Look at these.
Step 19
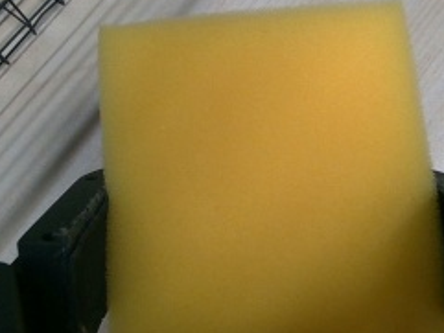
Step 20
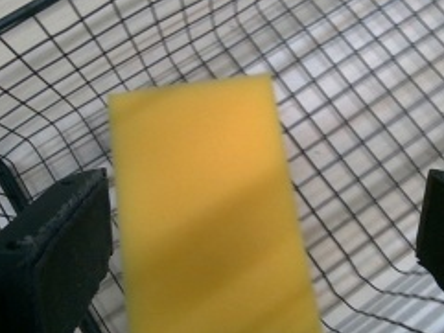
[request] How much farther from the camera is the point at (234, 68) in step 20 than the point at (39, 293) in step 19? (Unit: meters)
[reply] 0.132 m
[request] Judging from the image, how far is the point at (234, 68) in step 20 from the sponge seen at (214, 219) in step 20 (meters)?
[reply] 0.085 m
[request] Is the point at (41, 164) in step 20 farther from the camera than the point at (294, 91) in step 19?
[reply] yes
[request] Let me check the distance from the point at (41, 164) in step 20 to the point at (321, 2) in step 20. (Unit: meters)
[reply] 0.162 m
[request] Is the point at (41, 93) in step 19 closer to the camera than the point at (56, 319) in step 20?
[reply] no
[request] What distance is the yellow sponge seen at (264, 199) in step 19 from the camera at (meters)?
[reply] 0.081 m
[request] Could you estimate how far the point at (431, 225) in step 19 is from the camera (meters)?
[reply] 0.083 m
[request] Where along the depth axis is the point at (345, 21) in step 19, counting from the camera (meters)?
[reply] 0.086 m
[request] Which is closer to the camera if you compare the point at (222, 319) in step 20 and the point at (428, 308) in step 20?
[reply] the point at (222, 319) in step 20
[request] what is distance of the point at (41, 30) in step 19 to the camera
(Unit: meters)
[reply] 0.138 m
